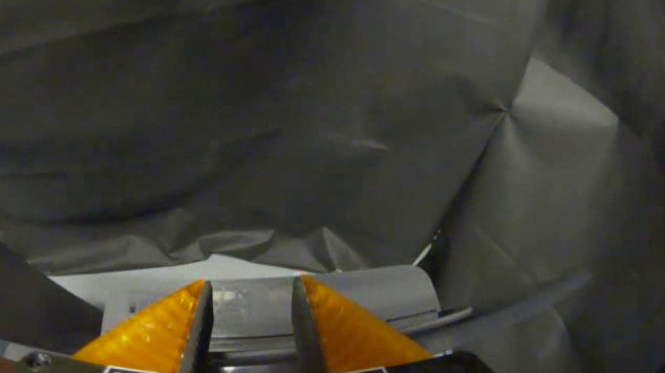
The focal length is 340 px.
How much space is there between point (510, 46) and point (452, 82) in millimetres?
137

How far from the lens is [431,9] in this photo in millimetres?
449

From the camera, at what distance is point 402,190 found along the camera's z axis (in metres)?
0.742

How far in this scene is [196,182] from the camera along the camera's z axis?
68.4cm

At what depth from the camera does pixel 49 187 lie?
528mm

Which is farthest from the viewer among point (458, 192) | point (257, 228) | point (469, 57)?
point (257, 228)

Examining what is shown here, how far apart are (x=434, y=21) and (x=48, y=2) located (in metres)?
0.575

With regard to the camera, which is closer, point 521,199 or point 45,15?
point 45,15

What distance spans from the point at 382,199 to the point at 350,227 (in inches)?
6.40

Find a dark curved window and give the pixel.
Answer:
(0, 305)

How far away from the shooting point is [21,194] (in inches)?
20.09

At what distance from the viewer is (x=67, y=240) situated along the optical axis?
0.687 meters

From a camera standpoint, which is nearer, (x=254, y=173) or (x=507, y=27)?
(x=507, y=27)

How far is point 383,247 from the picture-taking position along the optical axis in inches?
35.10

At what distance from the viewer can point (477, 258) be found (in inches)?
28.13

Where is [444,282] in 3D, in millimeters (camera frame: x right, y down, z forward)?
(305, 292, 829)

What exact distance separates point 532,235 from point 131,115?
0.780m

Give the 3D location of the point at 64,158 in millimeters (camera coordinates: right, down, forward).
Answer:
(-499, -48, 489)

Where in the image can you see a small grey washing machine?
(378, 294)
